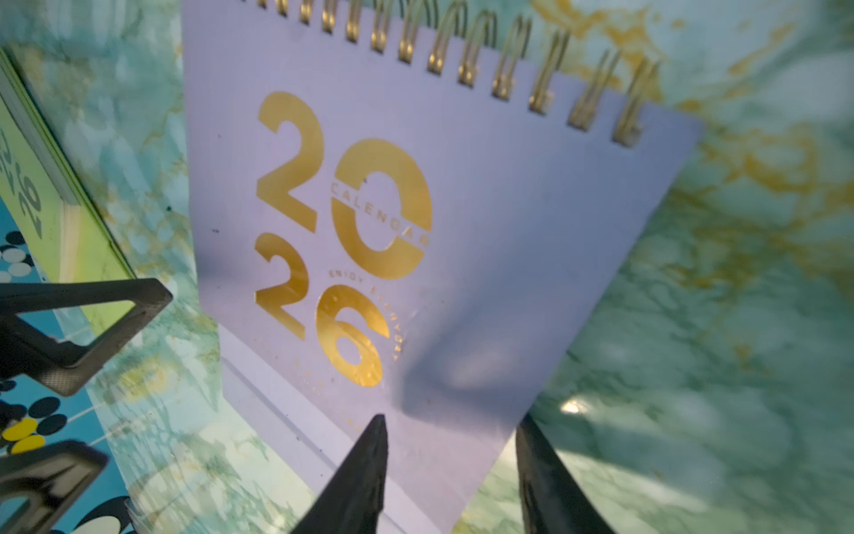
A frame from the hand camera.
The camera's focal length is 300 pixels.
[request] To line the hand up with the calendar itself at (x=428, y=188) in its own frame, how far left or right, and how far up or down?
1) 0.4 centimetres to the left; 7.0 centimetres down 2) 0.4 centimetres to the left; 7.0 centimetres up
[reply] 2) 0.4 centimetres to the left; 7.0 centimetres up
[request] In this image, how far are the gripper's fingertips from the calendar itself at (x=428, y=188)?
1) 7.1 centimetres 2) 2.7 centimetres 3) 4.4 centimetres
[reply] 1) 7.1 centimetres
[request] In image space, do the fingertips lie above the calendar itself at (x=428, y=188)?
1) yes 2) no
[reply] 2) no
